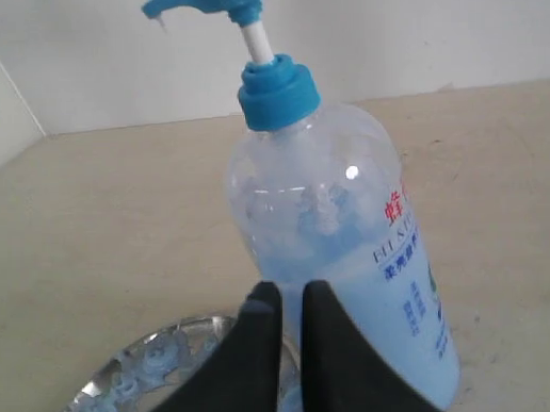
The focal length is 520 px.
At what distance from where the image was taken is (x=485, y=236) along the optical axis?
15.20 inches

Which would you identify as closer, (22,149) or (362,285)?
(362,285)

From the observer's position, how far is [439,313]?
0.899 feet

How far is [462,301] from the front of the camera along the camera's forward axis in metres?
0.346

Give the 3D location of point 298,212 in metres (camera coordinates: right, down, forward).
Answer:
(0.010, 0.003, 0.224)

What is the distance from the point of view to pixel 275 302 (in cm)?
10.5

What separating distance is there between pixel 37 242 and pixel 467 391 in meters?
0.564

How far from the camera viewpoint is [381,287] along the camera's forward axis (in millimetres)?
238

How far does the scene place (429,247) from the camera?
40.0cm

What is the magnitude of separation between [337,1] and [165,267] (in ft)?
1.136

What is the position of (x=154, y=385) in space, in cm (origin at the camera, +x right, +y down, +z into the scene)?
(-8.9, 13.3, 40.4)

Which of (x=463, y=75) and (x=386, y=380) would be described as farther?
(x=463, y=75)

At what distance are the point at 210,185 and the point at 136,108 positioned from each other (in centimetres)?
31.4

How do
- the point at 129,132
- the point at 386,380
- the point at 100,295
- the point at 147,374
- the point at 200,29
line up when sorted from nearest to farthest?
1. the point at 386,380
2. the point at 147,374
3. the point at 100,295
4. the point at 200,29
5. the point at 129,132

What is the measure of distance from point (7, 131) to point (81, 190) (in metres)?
0.299

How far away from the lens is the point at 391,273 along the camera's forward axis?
23.7 cm

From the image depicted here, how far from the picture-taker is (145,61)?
78.7 cm

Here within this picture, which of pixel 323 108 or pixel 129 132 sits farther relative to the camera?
pixel 129 132

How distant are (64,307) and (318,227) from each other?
1.282 ft

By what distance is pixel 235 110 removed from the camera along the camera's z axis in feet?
2.546

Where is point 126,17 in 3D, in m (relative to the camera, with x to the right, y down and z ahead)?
(-0.210, -0.268, 0.745)

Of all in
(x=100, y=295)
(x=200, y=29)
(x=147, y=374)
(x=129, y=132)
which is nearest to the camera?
(x=147, y=374)

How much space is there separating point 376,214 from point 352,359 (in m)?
0.146
